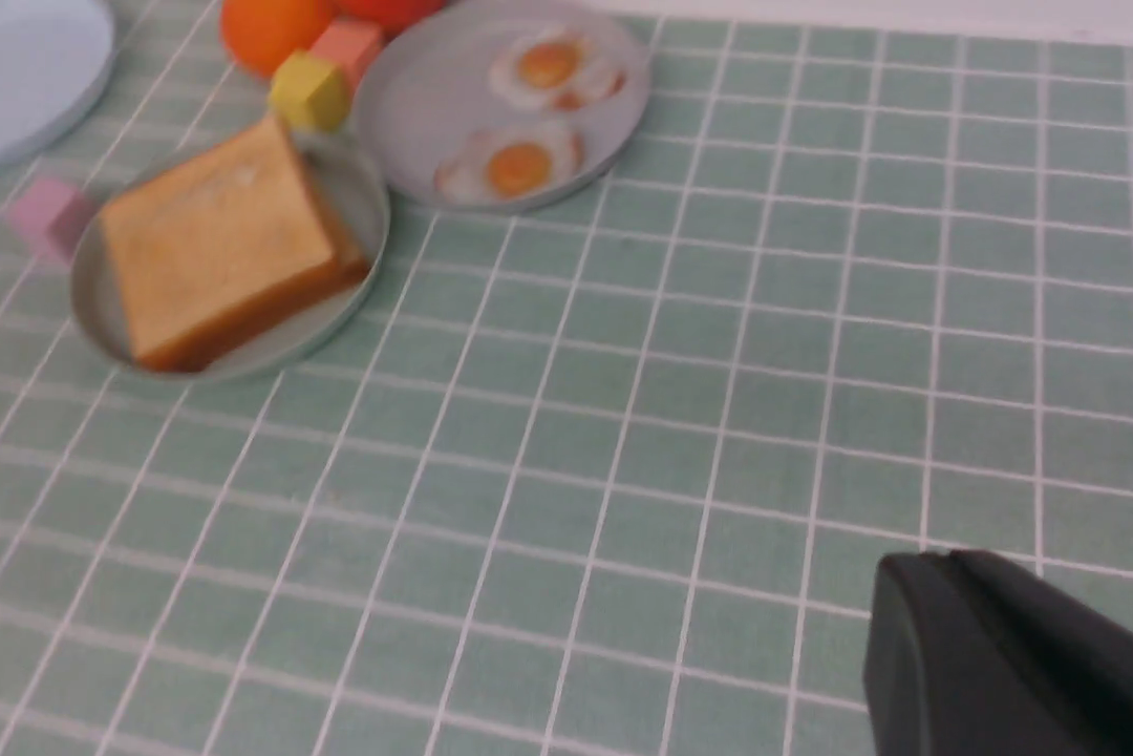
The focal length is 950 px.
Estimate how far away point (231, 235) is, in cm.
52.8
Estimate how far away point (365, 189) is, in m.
0.577
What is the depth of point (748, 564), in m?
0.431
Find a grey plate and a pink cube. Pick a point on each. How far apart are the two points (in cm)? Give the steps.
Grey plate: at (346, 174), depth ≈ 58.6 cm
Pink cube: at (52, 211), depth ≈ 57.0 cm
Offset in the image plane ≈ 17.3 cm
Depth offset = 58.6 − 57.0 = 1.6 cm
Distance = √(offset in the image plane² + depth offset²) = √(17.3² + 1.6²) = 17.4 cm
